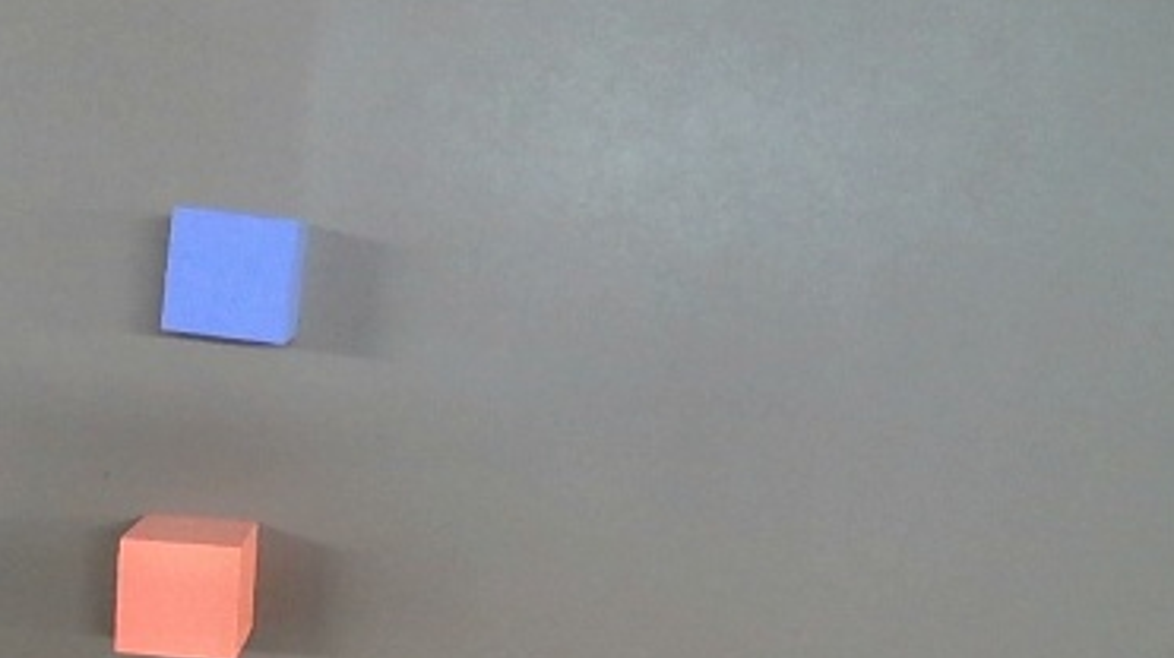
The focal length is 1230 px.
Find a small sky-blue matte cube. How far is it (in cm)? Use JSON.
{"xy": [235, 264], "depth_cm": 59.2}
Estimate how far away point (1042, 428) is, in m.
0.654
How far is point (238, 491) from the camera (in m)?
0.673
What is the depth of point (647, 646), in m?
0.680
